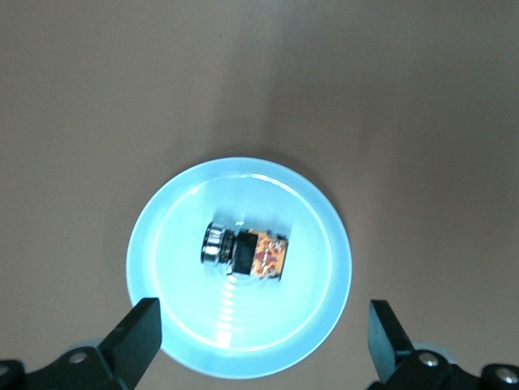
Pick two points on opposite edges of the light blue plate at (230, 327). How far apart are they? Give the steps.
Physical size: about 18.5 cm
Edges: (180, 174), (300, 359)
Size in the image = sqrt((300 - 180)^2 + (359 - 174)^2) = 221 px
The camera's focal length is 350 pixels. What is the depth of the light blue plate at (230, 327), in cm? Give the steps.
Depth = focal length * physical size / size in the image = 350 * 18.5 / 221 = 29.3 cm
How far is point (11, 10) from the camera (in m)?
0.29
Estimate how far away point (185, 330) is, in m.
0.30
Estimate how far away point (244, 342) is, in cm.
30.8
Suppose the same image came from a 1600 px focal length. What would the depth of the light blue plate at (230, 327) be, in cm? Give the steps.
Depth = focal length * physical size / size in the image = 1600 * 18.5 / 221 = 133.9 cm
